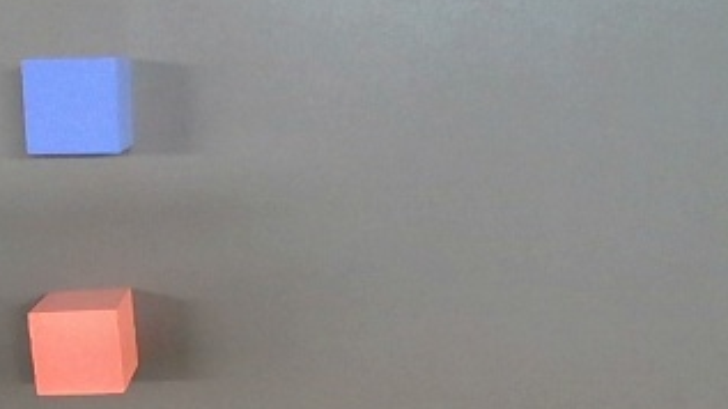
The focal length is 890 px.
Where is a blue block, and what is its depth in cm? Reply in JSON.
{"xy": [76, 99], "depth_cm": 56.4}
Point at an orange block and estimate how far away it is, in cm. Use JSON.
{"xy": [81, 329], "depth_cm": 60.2}
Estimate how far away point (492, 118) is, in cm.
61.2
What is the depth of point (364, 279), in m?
0.65
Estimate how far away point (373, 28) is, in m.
0.60
